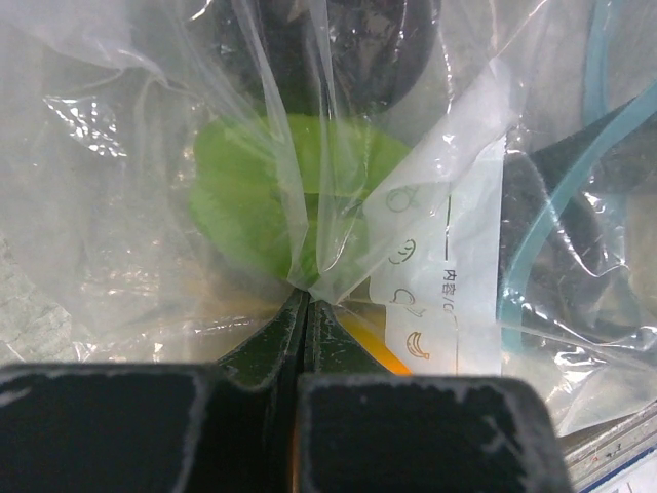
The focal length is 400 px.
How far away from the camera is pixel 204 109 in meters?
0.14

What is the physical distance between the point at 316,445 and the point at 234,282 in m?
0.14

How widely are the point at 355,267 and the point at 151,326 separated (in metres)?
0.09

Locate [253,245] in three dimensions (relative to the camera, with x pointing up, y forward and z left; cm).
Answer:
(0.1, 15.9, 2.9)

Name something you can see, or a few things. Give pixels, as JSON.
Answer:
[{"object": "clear zip-top plastic bag", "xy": [124, 185]}]

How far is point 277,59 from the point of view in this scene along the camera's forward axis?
0.14m

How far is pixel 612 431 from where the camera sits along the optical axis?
0.34 m

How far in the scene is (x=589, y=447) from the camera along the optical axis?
33.6 cm

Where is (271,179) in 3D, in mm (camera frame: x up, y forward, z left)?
(26, 152, 21)

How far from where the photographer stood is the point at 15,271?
0.14 metres

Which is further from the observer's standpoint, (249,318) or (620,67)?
(620,67)

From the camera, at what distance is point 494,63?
17.4 centimetres

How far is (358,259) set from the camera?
16.2 centimetres

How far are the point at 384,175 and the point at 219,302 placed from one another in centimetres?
8.6

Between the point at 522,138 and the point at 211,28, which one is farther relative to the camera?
the point at 522,138

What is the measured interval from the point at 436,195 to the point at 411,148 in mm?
23

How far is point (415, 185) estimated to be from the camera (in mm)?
166
